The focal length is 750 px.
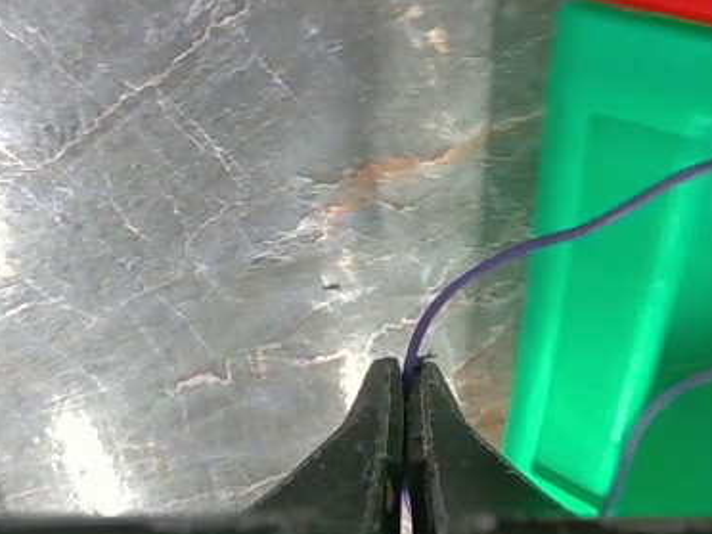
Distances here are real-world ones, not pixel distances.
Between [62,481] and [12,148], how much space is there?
0.300ft

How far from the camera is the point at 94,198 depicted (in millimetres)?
156

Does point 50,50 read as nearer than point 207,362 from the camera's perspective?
Yes

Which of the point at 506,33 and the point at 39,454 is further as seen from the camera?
the point at 39,454

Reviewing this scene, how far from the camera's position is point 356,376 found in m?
0.193

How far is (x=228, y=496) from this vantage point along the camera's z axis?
0.685 feet

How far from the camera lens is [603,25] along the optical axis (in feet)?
0.376

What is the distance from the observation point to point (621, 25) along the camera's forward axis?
0.369 ft

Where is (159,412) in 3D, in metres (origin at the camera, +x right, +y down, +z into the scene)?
(-0.048, 0.036, 0.189)

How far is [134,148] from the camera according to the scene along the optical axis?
15.1 centimetres

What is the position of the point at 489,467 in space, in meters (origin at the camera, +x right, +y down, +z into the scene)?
(0.017, 0.025, 0.092)

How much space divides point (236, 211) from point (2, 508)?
104 millimetres

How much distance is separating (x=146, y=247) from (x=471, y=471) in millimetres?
98

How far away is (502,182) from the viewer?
169mm

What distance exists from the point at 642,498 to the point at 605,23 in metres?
0.113

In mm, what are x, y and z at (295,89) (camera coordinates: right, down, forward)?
(-12, -35, 150)

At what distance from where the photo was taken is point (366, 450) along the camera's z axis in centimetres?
9.9

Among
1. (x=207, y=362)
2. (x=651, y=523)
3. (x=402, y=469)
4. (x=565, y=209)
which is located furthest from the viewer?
(x=207, y=362)

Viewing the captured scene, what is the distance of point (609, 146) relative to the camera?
124 millimetres

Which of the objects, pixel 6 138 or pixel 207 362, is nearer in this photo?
pixel 6 138

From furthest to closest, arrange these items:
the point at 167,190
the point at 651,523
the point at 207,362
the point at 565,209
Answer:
the point at 207,362
the point at 167,190
the point at 565,209
the point at 651,523

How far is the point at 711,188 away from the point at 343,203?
0.090 m
